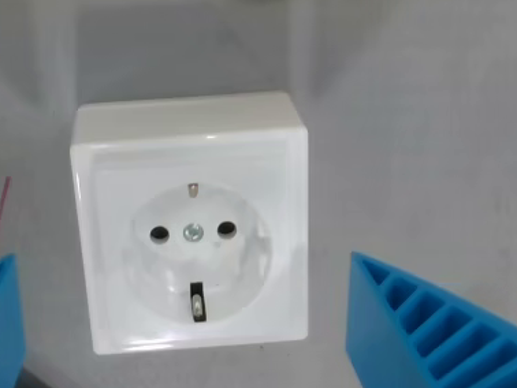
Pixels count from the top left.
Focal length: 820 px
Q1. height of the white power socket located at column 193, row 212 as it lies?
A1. 0.051 metres.

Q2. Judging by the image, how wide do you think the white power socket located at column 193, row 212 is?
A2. 0.060 metres.

